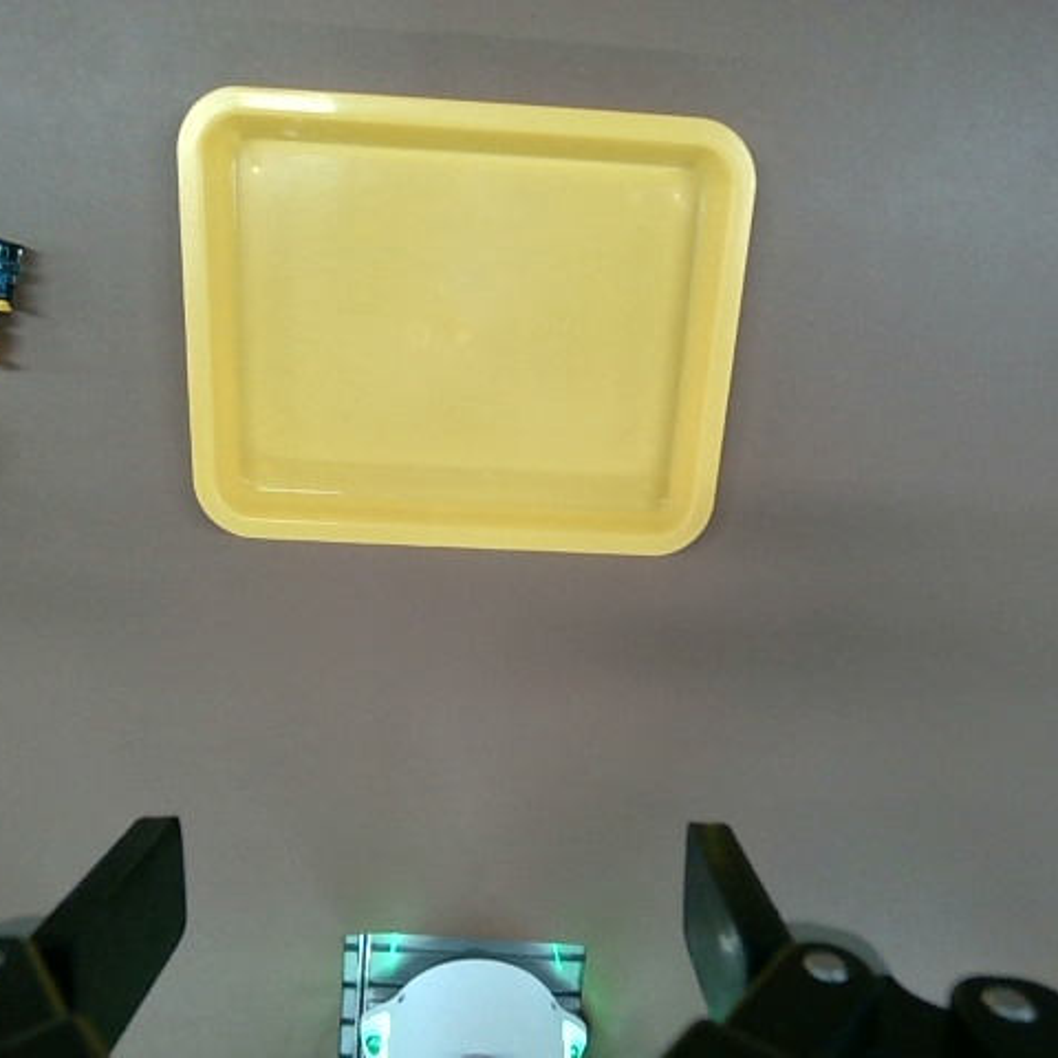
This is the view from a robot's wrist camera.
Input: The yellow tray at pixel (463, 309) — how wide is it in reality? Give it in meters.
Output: 0.33 meters
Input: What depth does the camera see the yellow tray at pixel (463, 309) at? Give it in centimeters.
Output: 54 centimeters
